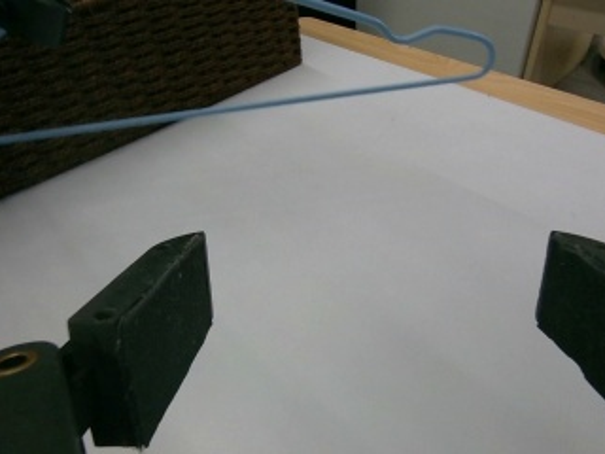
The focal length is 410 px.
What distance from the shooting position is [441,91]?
0.421 meters

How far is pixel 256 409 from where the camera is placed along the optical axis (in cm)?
21.4

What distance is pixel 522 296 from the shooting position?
0.239m

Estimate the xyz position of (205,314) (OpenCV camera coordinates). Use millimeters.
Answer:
(-22, 20, 96)

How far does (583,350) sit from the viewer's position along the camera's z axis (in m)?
0.081

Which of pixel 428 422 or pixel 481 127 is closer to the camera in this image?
pixel 428 422

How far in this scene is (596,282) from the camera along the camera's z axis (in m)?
0.077

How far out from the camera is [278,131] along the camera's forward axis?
1.323 ft

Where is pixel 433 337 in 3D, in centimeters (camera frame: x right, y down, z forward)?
(7.5, 6.3, 22.8)

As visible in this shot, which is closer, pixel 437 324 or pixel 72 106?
pixel 437 324

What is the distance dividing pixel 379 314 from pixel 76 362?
0.196 meters

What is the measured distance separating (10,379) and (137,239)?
0.270 m

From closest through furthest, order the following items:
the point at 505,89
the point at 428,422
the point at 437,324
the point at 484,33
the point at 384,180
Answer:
the point at 428,422 < the point at 437,324 < the point at 384,180 < the point at 505,89 < the point at 484,33

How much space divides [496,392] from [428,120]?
10.45 inches

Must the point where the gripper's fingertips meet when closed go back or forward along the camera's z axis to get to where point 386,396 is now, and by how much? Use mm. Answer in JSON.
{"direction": "forward", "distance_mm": 98}

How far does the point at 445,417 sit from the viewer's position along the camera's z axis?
197 mm

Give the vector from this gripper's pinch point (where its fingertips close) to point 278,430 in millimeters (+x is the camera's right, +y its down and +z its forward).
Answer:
(-30, 94, 94)

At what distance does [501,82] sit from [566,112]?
0.088 meters

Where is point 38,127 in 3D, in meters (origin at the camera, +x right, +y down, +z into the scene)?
(-0.218, -0.083, 0.359)

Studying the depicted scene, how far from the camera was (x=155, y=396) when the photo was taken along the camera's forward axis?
7.6 cm

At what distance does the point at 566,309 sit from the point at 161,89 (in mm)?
404

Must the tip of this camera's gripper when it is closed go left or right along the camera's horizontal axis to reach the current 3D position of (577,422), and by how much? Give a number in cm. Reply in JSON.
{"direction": "right", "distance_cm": 11.4}

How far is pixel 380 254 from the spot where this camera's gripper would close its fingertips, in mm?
170

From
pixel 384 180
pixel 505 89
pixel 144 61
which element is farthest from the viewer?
pixel 505 89

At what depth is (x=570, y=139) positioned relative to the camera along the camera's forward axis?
1.117ft

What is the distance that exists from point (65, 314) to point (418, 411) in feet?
0.738
